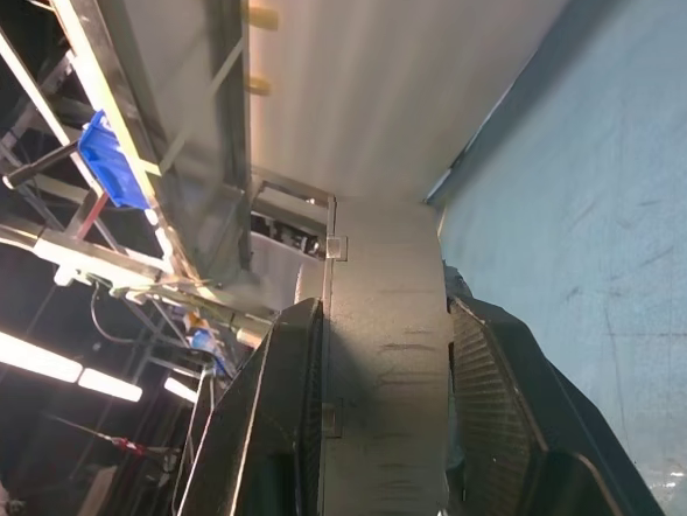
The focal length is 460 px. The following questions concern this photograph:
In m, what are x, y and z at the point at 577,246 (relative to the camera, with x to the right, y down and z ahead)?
(0.171, -0.008, 0.339)

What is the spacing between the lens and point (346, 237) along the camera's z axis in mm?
106

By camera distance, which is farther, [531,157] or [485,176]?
[485,176]

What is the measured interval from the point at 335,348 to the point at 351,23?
663 millimetres

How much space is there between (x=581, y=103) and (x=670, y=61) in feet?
0.367

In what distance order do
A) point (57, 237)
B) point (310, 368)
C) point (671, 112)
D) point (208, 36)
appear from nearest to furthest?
1. point (310, 368)
2. point (671, 112)
3. point (208, 36)
4. point (57, 237)

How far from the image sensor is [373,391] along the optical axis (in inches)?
3.49

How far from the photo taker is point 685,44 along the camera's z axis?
0.985ft

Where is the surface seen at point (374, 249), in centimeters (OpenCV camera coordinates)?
(0.7, -0.2, 10.4)

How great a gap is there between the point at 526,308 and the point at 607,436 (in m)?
0.336

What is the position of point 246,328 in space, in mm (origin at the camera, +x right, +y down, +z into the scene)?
(-215, 158, 1023)

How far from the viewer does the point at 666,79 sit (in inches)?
12.06

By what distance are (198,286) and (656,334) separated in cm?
82.6

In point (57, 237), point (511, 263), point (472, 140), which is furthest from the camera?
point (57, 237)

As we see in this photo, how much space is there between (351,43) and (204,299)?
0.589 metres

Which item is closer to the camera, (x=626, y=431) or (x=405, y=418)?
(x=405, y=418)

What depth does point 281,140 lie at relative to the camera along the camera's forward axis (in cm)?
90.9

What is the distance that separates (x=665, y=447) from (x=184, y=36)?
54.2cm

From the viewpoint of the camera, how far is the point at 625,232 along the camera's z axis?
0.290 metres

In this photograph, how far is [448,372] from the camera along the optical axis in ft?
0.291

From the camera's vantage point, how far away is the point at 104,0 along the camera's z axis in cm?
35.0

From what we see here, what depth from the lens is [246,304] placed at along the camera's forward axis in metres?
1.007

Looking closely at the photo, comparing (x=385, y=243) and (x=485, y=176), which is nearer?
(x=385, y=243)
